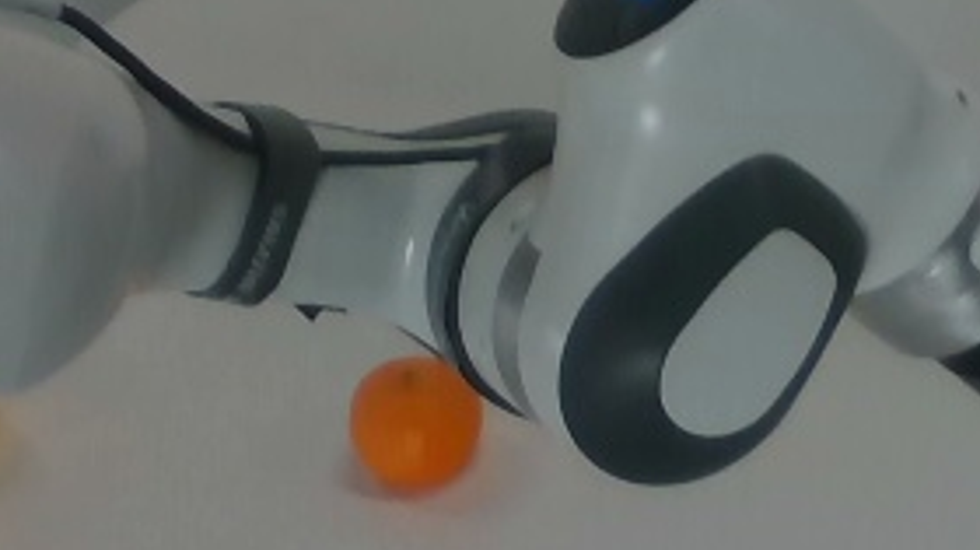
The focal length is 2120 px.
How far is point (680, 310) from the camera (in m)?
0.636
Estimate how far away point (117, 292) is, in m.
0.575
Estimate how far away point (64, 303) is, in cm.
54.7
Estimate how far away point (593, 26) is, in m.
0.644
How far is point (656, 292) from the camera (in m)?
0.637
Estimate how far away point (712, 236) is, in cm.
64.0
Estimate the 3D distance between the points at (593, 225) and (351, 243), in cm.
10.8
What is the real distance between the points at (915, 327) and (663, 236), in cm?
12.0
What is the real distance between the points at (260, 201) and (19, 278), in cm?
15.9
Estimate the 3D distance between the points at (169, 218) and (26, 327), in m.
0.121
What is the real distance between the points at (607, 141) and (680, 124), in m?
0.023
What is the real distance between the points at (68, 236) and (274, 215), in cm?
15.4
